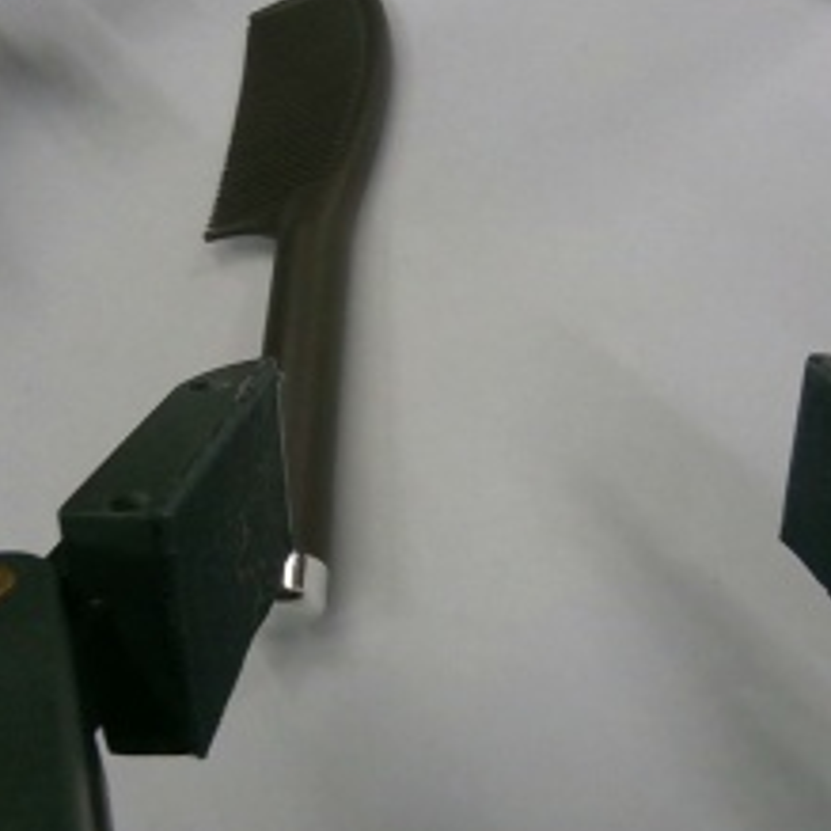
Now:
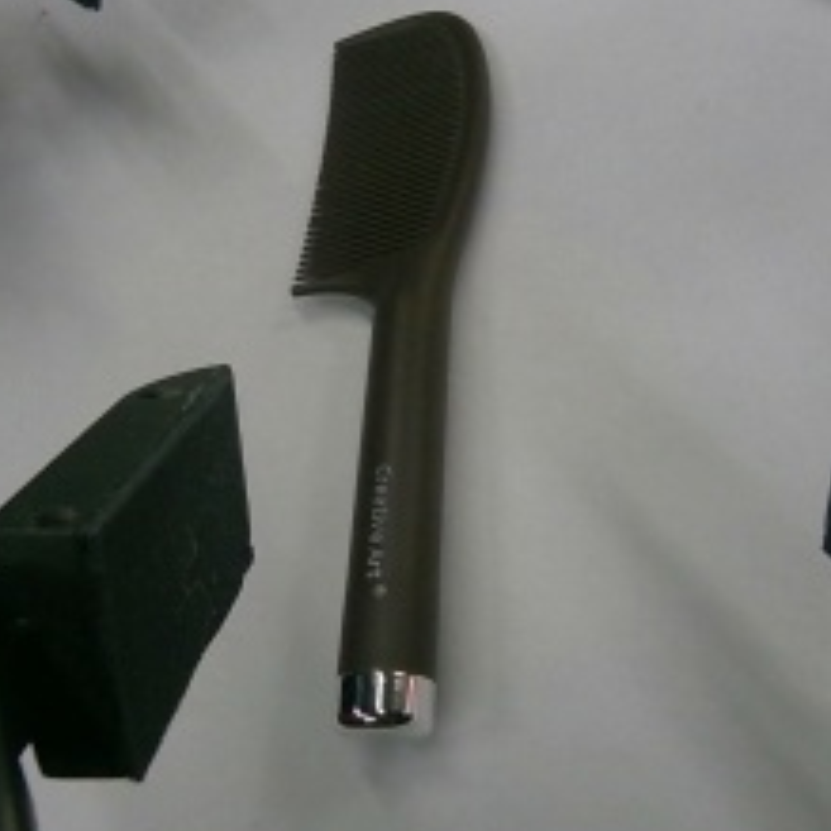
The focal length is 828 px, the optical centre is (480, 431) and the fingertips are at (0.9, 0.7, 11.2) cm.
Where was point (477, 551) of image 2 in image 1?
[375, 454]
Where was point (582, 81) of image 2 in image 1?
[474, 33]
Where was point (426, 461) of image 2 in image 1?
[322, 370]
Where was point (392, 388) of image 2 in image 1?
[289, 308]
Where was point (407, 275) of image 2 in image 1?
[307, 211]
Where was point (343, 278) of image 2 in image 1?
[250, 221]
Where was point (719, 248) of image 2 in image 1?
[598, 171]
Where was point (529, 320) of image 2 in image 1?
[423, 247]
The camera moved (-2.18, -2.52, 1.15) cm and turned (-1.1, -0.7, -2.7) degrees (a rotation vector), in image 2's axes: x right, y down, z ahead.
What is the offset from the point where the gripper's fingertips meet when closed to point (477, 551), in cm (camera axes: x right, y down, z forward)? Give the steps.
Same point in image 1: (375, 454)
Lens distortion: small
With the camera's turn undone = (375, 454) rotated by (1.1, 0.7, 2.7) degrees = (385, 433)
Shift in y = 433 - 551 = -118 px
Pixels from centre = 433 - 431 = 2 px
Depth = (focal length · move down - pixels from centre · move ahead) / shift = (828 · (-2.52) - 2 · 1.15) / (-118) = (-2086.56 - 2.3) / (-118) = -2088.86 / (-118) = 17.7 cm
Right of the camera = (x - centre x) · depth / focal length = (477 - 480) · 17.7 / 828 = -0.1 cm
Down from the camera = (y - centre y) · depth / focal length = (551 - 431) · 17.7 / 828 = 2.6 cm
From the fingertips = (right, down, depth) - fingertips = (-0.1, 2.6, 17.7) - (0.9, 0.7, 11.2) = (-1.0, 1.9, 6.5) cm
Between the fingers? no
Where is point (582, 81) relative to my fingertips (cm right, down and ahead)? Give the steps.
Same point in image 1: (474, 33)
Lens distortion: small
With the camera's turn undone = (474, 33) rotated by (1.1, 0.7, 2.7) degrees = (503, 14)
Shift in x = 503 - 582 = -79 px
Pixels from centre = 503 - 480 = 23 px
Depth = (focal length · move right - pixels from centre · move ahead) / shift = (828 · (-2.18) - 23 · 1.15) / (-79) = (-1805.04 - 26.45) / (-79) = -1831.49 / (-79) = 23.2 cm
Right of the camera = (x - centre x) · depth / focal length = (582 - 480) · 23.2 / 828 = 2.9 cm
Down from the camera = (y - centre y) · depth / focal length = (81 - 431) · 23.2 / 828 = -9.8 cm
From the fingertips = (right, down, depth) - fingertips = (2.9, -9.8, 23.2) - (0.9, 0.7, 11.2) = (2.0, -10.5, 12.0) cm
Between the fingers? no
